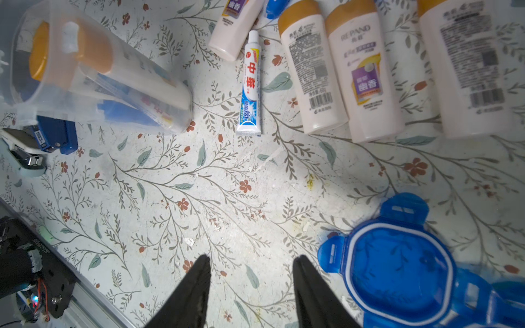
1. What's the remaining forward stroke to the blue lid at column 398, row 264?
4.8 cm
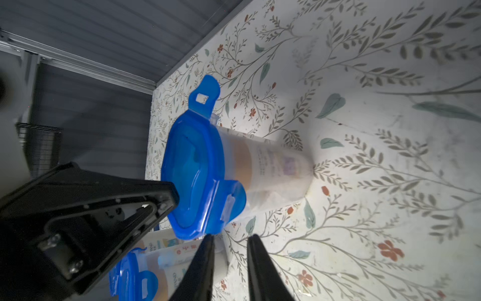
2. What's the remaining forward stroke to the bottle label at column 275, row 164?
6.3 cm
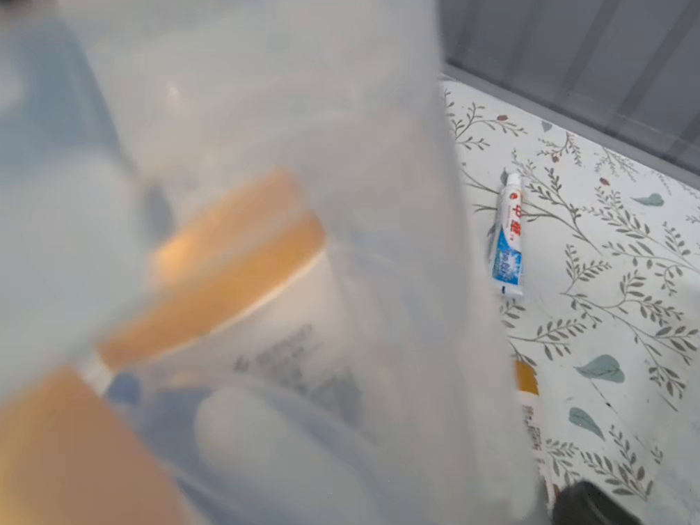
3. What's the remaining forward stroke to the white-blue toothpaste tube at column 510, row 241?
26.0 cm
